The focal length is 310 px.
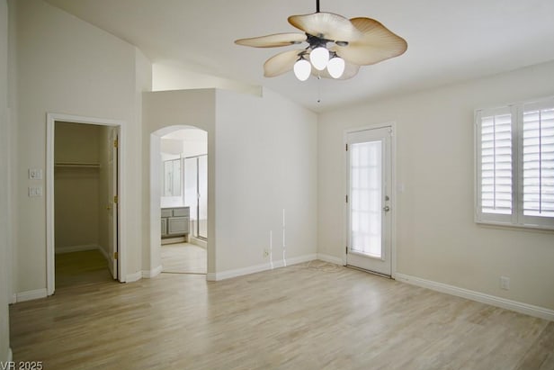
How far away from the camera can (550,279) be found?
314 centimetres

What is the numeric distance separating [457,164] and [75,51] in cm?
498

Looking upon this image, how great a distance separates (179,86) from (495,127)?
16.6ft

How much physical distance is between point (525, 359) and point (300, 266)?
3196 millimetres

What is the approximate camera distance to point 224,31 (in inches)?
142

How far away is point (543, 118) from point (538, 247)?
1.32m

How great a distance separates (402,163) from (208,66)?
10.3 feet

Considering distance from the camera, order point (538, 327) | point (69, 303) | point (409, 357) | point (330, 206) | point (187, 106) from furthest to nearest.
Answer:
1. point (330, 206)
2. point (187, 106)
3. point (69, 303)
4. point (538, 327)
5. point (409, 357)

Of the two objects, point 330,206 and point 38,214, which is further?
point 330,206

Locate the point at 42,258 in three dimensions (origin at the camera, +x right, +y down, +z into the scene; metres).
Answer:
(-2.83, 0.89, 3.79)

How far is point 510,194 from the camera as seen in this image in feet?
11.0

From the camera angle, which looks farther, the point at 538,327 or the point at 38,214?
the point at 38,214

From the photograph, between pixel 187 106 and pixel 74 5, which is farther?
pixel 187 106

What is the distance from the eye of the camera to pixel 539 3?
2442 mm

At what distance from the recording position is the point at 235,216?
4.67m

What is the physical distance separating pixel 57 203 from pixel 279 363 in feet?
19.5

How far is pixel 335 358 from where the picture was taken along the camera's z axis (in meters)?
2.46

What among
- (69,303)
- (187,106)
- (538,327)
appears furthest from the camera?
(187,106)

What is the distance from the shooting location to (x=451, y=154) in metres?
3.89

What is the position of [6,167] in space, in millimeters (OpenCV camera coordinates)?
(-2057, -130, 2391)

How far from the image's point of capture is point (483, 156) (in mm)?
3567

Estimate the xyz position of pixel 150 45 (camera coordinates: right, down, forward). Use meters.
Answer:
(-1.72, -1.89, 4.25)

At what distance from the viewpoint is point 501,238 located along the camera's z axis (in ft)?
11.4
